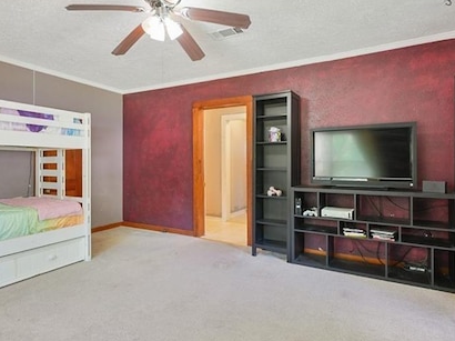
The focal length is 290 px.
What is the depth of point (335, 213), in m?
3.076
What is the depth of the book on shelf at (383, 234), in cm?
286.1
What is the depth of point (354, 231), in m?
2.997
